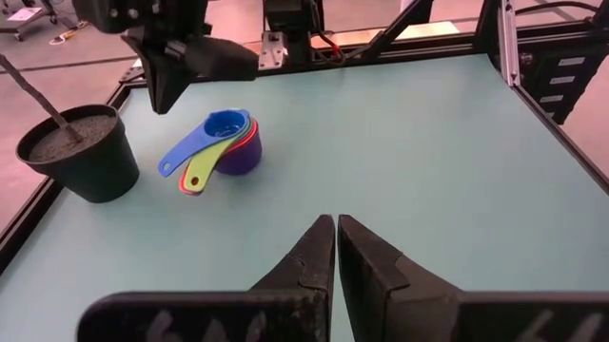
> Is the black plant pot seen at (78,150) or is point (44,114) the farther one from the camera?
point (44,114)
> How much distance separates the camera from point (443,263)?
roughly 32.1 cm
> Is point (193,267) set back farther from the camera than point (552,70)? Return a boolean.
false
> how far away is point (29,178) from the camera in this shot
roughly 184.6 cm
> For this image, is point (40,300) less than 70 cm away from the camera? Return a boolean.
true
